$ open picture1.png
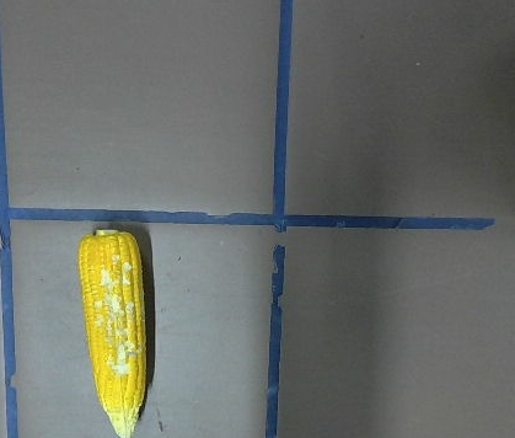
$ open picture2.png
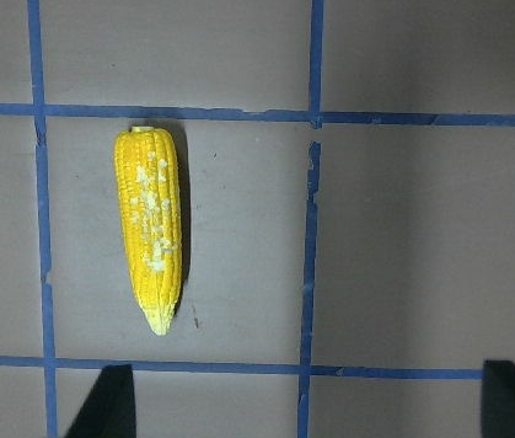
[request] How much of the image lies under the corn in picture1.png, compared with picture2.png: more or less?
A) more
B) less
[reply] B
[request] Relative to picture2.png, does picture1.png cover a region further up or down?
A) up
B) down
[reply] A
